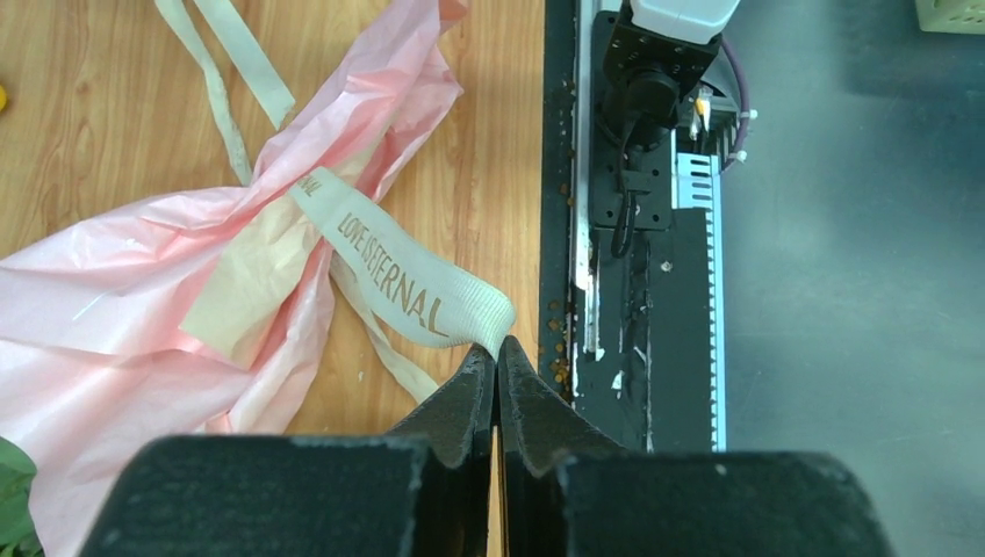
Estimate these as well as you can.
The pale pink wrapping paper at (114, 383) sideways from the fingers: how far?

left: 253 mm

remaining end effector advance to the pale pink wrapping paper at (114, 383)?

72 mm

